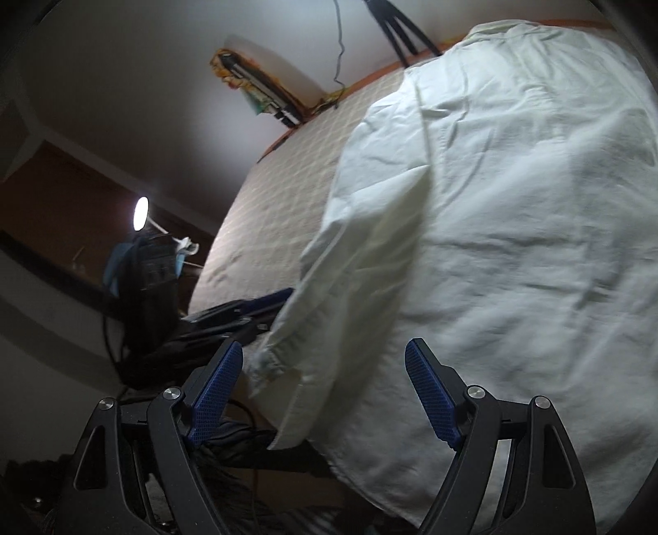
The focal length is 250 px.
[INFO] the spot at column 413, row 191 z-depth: 20 cm
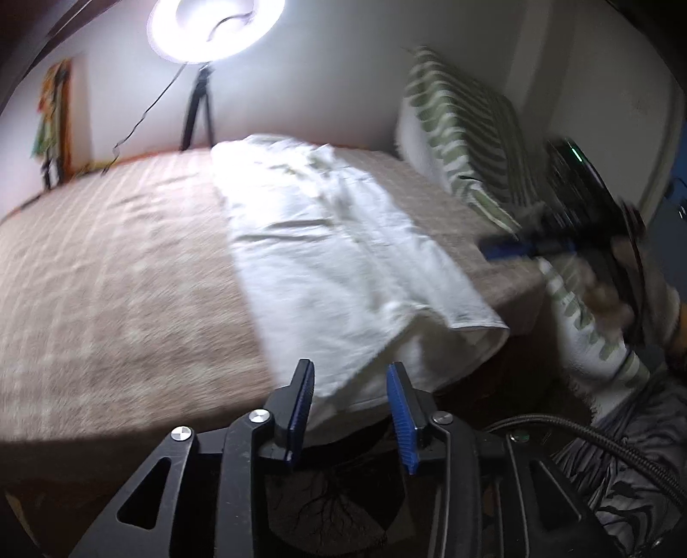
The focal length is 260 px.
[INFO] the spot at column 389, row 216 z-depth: 34 cm
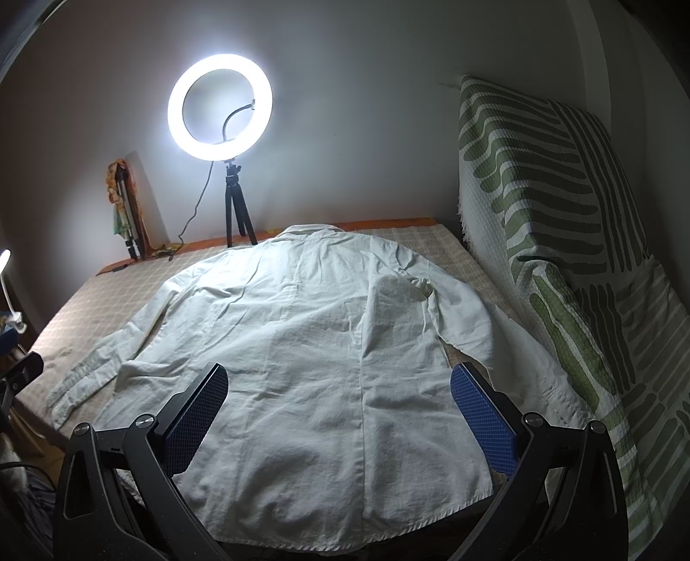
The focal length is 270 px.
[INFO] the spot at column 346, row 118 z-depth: 54 cm
